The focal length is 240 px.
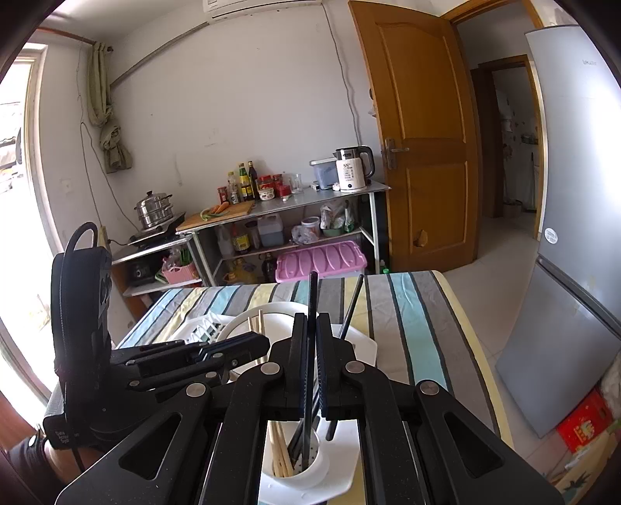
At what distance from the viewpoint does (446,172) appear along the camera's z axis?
4.231ft

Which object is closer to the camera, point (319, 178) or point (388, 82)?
point (388, 82)

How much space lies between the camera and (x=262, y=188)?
1.484m

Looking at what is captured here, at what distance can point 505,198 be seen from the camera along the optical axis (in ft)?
7.459

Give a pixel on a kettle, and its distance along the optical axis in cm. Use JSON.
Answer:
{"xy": [353, 171], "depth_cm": 116.1}

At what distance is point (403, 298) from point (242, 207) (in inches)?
45.64

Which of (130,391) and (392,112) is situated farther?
(392,112)

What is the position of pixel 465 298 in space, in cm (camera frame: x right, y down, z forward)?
(103.8, 25.0, 132.7)

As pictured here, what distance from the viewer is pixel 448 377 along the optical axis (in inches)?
10.30

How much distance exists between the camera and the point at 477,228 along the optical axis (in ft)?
4.943

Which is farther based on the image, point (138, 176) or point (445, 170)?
point (138, 176)

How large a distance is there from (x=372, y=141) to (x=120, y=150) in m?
1.893

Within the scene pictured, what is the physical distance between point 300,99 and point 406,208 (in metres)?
1.001

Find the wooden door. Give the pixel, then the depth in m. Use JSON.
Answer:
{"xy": [419, 136], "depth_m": 1.174}

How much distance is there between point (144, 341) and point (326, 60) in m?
1.824

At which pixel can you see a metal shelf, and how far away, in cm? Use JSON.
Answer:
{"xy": [291, 202], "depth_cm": 129.9}

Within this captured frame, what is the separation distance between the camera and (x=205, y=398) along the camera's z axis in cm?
6.2

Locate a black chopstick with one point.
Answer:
(313, 295)

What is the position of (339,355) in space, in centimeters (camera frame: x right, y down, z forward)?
(1.2, 3.7, 8.7)

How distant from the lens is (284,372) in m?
0.079

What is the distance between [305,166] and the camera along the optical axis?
60.55 inches
